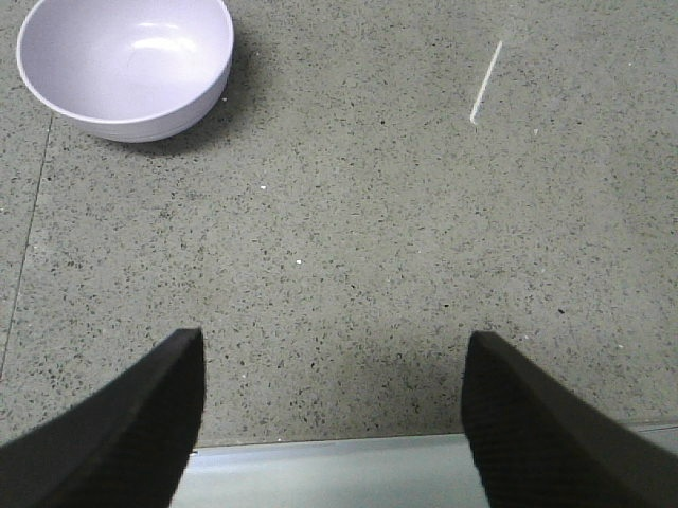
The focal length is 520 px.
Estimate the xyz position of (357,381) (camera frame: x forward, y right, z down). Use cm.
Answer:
(31.3, 1.1, 8.6)

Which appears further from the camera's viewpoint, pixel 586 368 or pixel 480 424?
pixel 586 368

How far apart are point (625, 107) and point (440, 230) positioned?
0.608ft

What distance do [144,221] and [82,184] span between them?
2.04 inches

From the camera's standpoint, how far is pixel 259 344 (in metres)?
0.318

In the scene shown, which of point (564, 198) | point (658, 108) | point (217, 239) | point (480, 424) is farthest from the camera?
point (658, 108)

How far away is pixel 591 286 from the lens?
34.4cm

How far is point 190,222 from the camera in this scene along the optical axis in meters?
0.348

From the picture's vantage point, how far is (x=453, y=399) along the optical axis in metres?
0.311

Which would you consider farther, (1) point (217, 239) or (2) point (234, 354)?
(1) point (217, 239)

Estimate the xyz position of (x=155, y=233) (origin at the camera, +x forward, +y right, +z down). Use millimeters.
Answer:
(344, -119, -3)

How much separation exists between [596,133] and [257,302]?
27.8 centimetres

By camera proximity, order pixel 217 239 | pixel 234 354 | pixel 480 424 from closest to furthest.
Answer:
1. pixel 480 424
2. pixel 234 354
3. pixel 217 239

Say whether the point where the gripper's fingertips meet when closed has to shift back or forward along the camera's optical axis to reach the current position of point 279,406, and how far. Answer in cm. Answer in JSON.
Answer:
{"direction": "forward", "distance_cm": 18.4}

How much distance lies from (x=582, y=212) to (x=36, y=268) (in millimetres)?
360

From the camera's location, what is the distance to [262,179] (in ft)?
1.196

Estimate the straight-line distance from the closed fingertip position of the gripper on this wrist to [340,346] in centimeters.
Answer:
20.3

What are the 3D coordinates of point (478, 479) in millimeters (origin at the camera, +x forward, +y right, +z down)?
(296, 78, 136)

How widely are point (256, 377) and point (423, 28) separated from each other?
0.996ft

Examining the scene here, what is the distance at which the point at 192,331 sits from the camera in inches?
4.44

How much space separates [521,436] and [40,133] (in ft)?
1.251

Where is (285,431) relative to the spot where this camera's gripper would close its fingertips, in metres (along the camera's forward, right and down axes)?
(0.180, -0.030, 0.080)

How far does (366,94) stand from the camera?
1.310ft

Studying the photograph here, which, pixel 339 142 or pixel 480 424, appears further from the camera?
pixel 339 142

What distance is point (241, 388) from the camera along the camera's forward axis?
30.8cm

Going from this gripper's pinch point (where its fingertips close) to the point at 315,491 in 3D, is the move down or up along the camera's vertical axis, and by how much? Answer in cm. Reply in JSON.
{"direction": "down", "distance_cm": 10.9}

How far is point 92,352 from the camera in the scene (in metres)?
0.311
